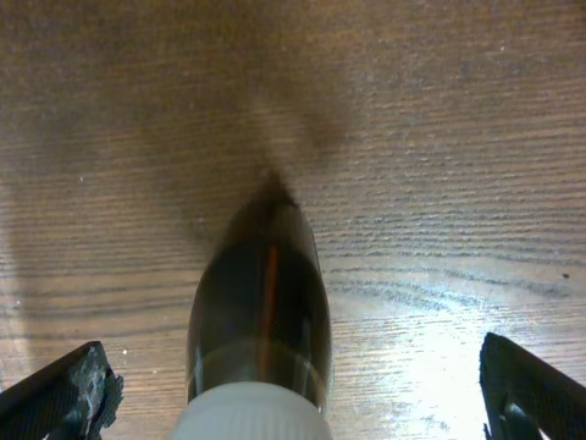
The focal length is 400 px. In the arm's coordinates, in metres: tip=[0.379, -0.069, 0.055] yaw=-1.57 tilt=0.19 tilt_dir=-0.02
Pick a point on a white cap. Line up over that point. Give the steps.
White cap: at (245, 410)
Going straight down, the gripper lands at: (278, 269)
Gap right in the picture ≈ -0.005 m
Gap up in the picture ≈ 0.016 m (measured parallel to the ground, though from here the point appears below the landing spot)
Picture right, in the arm's axes = (cos(yaw), sin(yaw)) = (cos(-1.57), sin(-1.57)) = (0.001, -1.000)
Picture up, in the arm's axes = (-sin(yaw), cos(yaw)) = (1.000, 0.001)
Move = gap right × picture right + gap up × picture up = -0.005 × (0.001, -1.000) + 0.016 × (1.000, 0.001) = (0.016, 0.005) m
Target = tip + move = (0.379, -0.069) + (0.016, 0.005) = (0.395, -0.064) m
Distance to move = √(0.016² + 0.005²) = 0.017 m
Already lined up (within 0.02 m)? 0.017 < 0.02, so yes
